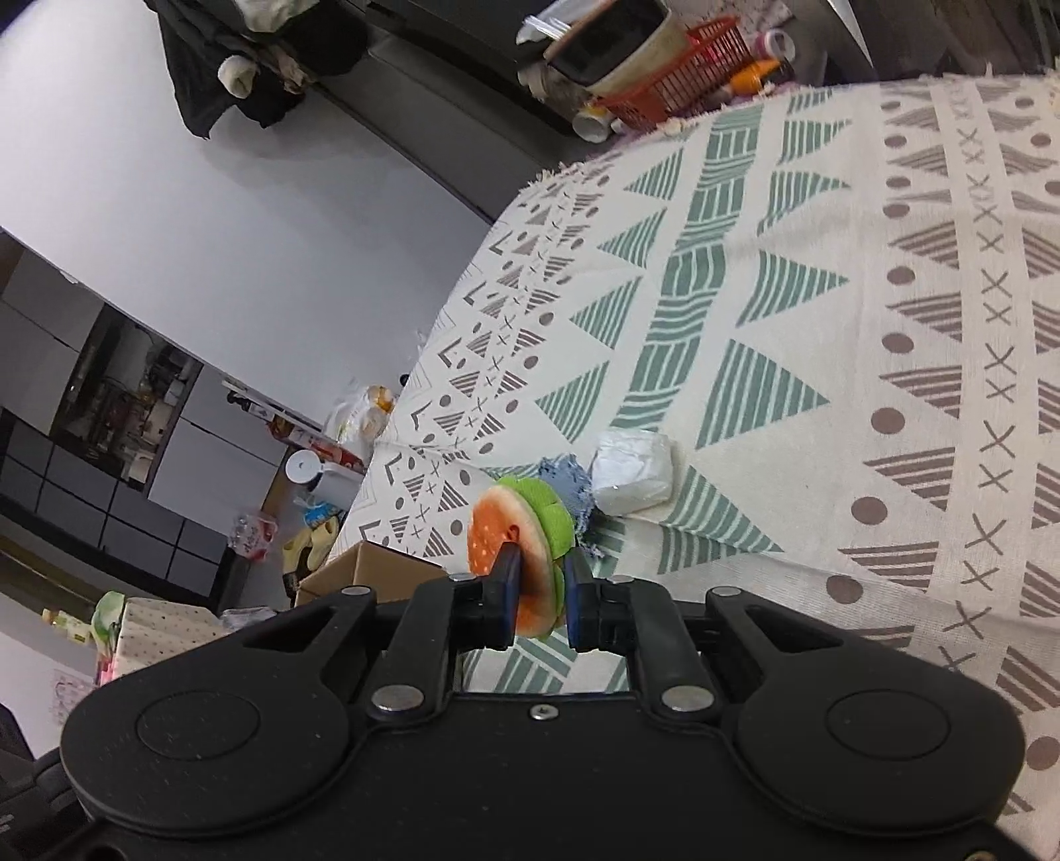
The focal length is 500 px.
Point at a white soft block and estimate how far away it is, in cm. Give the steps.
Position in the image: (633, 471)
Opposite edges: (589, 473), (674, 473)
Apparent size = 674 - 589 = 85 px
Physical size ≈ 4.6 cm
Distance from the camera = focal length · physical size / apparent size = 500 · 4.6 / 85 = 27.1 cm
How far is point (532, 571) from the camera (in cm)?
13.4
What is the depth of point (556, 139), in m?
0.67
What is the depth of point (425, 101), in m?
1.13
